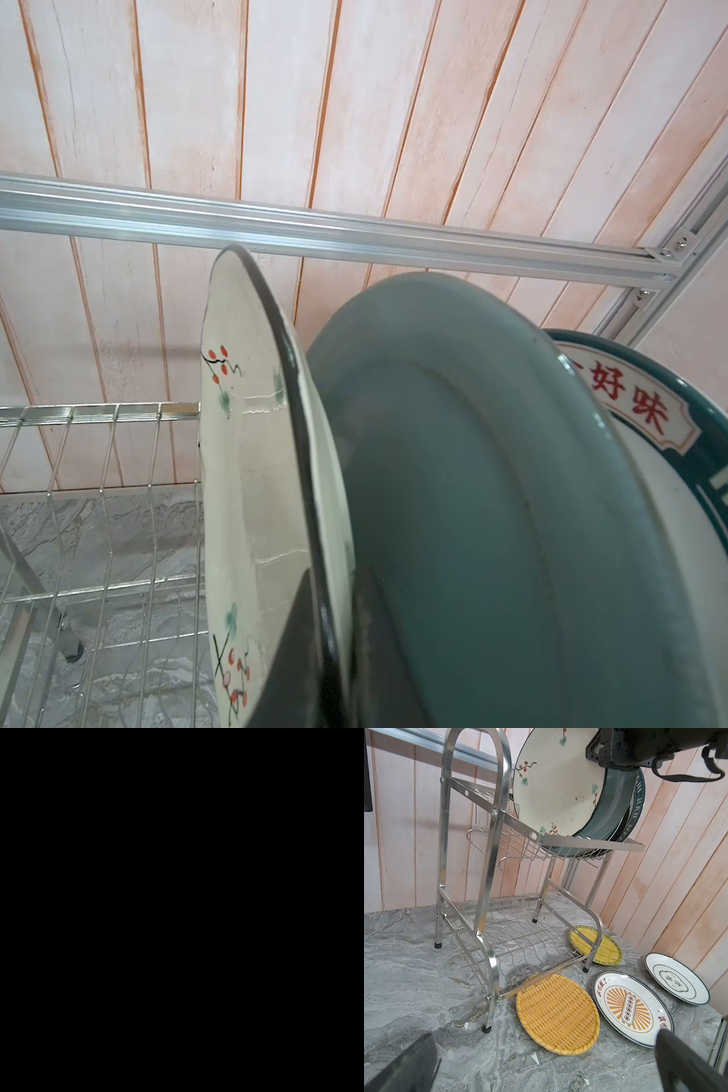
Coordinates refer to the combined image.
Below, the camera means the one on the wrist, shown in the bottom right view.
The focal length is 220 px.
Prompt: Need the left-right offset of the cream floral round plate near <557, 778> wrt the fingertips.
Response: Right by 27mm.

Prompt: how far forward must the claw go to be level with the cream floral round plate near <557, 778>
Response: 397mm.

